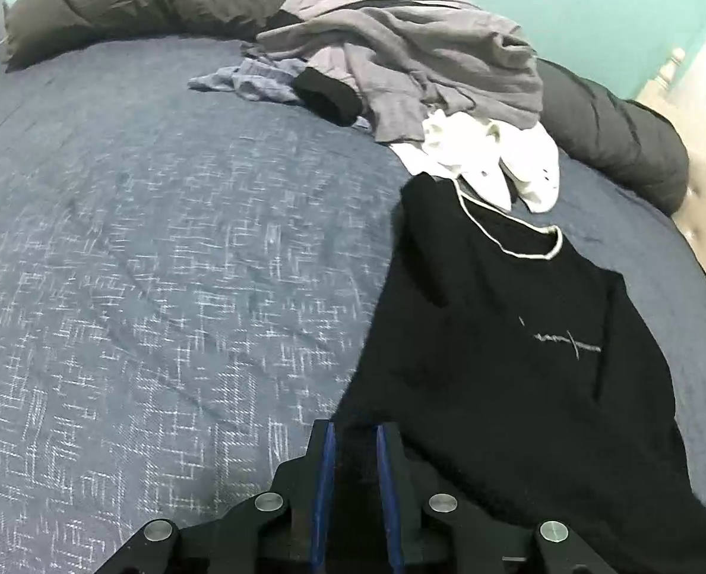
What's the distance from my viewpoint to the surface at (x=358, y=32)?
around 0.393 m
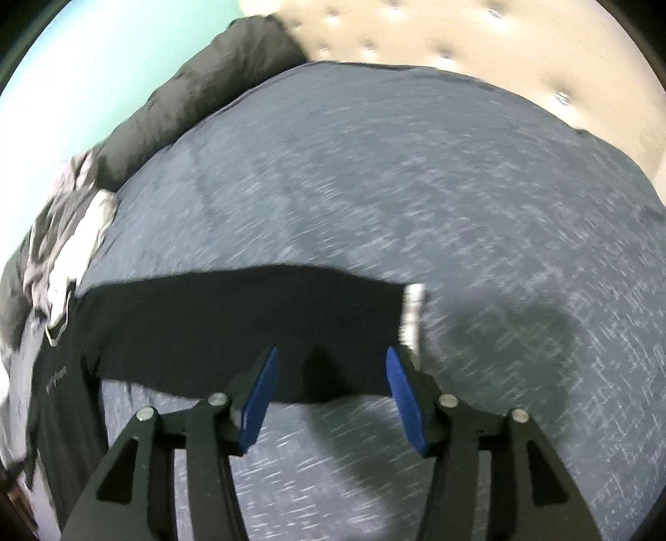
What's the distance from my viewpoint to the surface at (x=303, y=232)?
around 0.211 m
